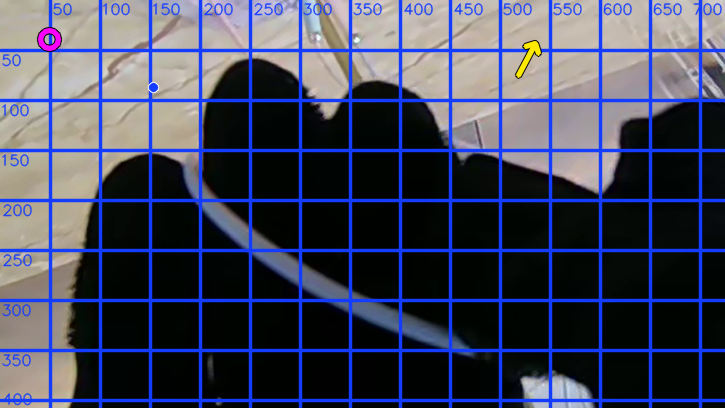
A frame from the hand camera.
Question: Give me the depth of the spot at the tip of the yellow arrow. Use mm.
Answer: 485 millimeters

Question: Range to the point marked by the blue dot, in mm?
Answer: 326 millimeters

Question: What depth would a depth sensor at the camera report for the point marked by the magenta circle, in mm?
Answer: 266 millimeters

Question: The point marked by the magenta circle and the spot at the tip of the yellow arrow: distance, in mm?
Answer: 319 millimeters

